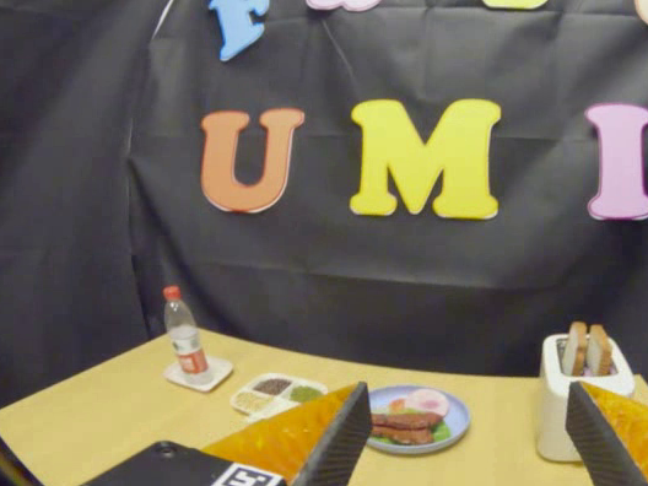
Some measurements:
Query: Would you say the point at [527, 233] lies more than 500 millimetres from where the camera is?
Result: Yes.
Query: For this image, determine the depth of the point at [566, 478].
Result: 369 millimetres.
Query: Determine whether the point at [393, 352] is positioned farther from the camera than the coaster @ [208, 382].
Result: Yes.
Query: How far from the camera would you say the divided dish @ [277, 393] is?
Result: 695 millimetres.
